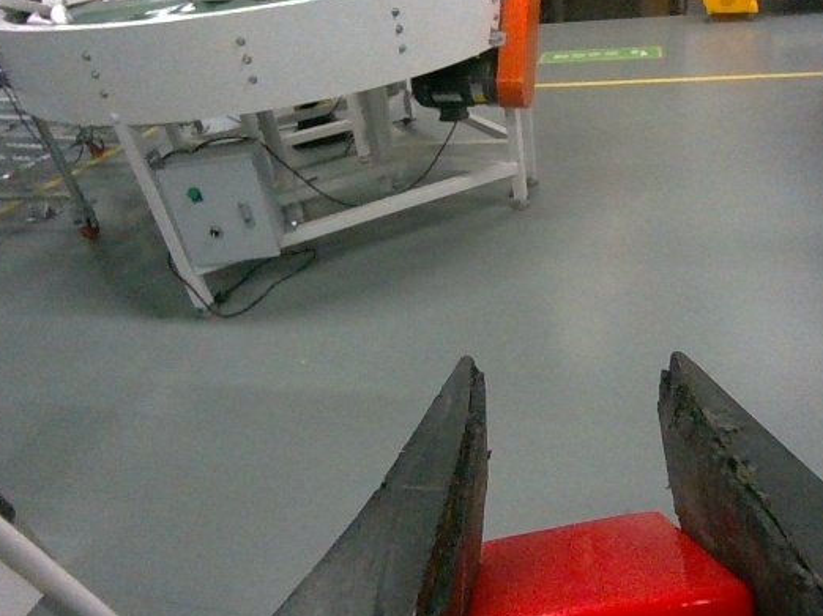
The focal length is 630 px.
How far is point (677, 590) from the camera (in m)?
0.07
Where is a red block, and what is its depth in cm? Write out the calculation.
Location: (610, 585)
Endpoints: (478, 580), (740, 580)
Size in pixels = 740 − 478 = 262 px
Physical size ≈ 3.1 cm
Depth = focal length × physical size / size in pixels = 630 × 3.1 / 262 = 7.5 cm
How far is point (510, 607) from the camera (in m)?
0.07
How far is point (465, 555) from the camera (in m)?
0.07
